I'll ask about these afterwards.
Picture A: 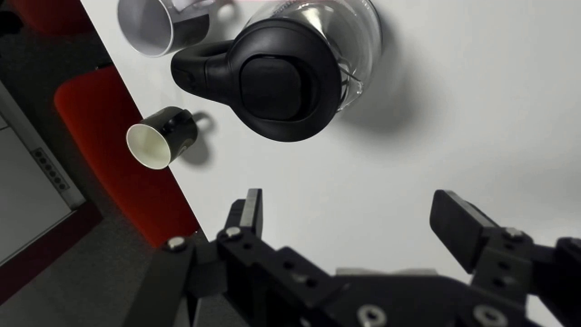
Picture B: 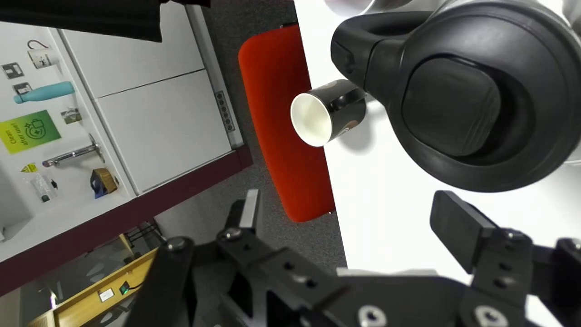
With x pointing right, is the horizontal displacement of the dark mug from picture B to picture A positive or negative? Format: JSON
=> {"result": "negative"}
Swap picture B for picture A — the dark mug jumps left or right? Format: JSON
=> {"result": "left"}
